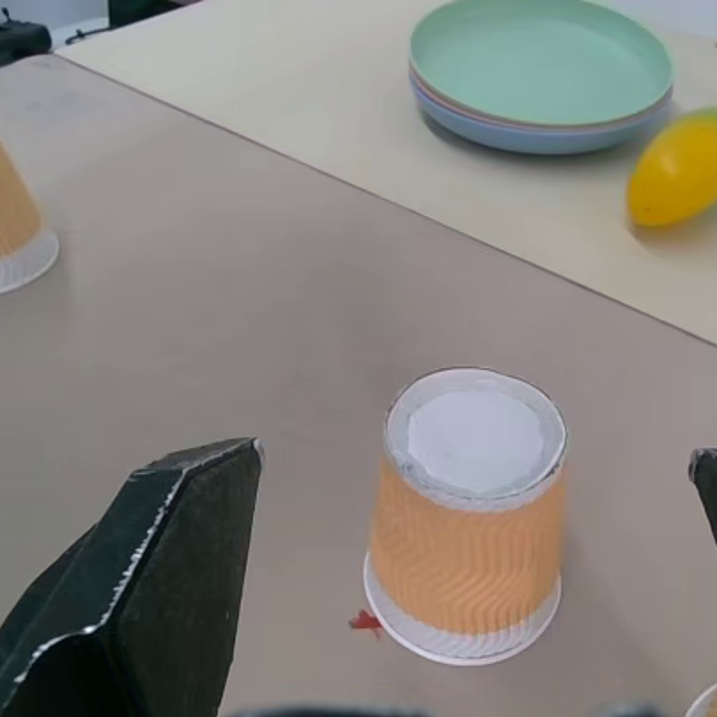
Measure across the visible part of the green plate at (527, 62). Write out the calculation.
Actual span: about 19.3 cm
Endpoints: (411, 62), (671, 62)
Span in the image = 671 - 411 = 260 px
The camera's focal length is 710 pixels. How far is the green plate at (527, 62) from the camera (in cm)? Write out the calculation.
Depth = focal length * actual span / span in the image = 710 * 19.3 / 260 = 52.7 cm
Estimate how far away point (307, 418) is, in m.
0.321
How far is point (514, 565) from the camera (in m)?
0.210
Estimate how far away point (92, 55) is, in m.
0.594
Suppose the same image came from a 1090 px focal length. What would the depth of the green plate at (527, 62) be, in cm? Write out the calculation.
Depth = focal length * actual span / span in the image = 1090 * 19.3 / 260 = 80.9 cm
